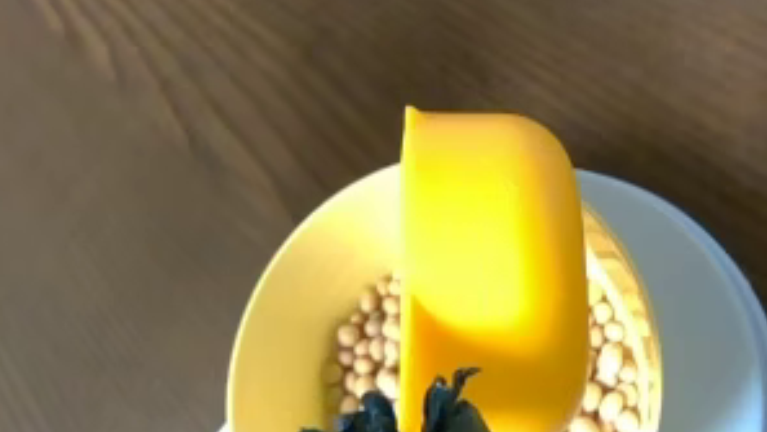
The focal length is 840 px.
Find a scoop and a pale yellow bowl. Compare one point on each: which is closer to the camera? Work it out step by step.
Scoop: pixel (494, 306), depth ≈ 12.7 cm
Pale yellow bowl: pixel (339, 249), depth ≈ 25.6 cm
Depths: 12.7 < 25.6
Closer: scoop
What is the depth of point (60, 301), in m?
0.40
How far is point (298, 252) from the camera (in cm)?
24.9
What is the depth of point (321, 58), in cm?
38.3
